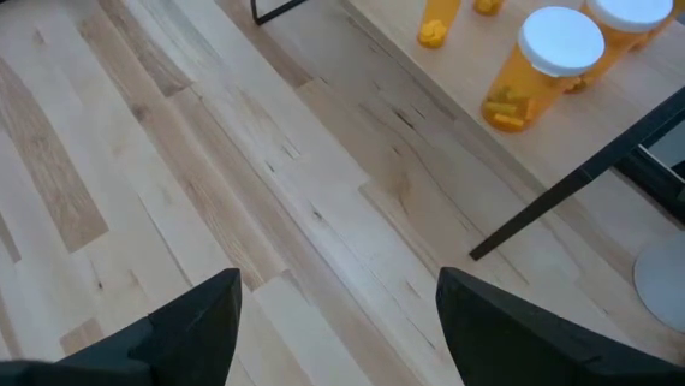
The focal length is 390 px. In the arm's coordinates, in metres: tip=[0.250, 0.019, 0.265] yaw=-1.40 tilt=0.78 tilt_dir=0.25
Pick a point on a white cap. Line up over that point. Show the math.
White cap: at (560, 41)
Where the gripper would land: (337, 358)
Offset right in the picture: about 0.128 m
Offset up in the picture: about 0.152 m
Picture right, in the arm's axes = (cos(yaw), sin(yaw)) = (cos(-1.40), sin(-1.40)) = (0.170, -0.985)
Picture up, in the arm's axes = (-sin(yaw), cos(yaw)) = (0.985, 0.170)
Move = offset right * picture right + offset up * picture up = 0.128 * (0.170, -0.985) + 0.152 * (0.985, 0.170) = (0.171, -0.100) m
Target = tip + move = (0.250, 0.019) + (0.171, -0.100) = (0.421, -0.081) m
Distance to move = sqrt(0.171^2 + (-0.100)^2) = 0.198 m
Lined up to begin with (within 0.02 m)? 0.198 >= 0.02, so no
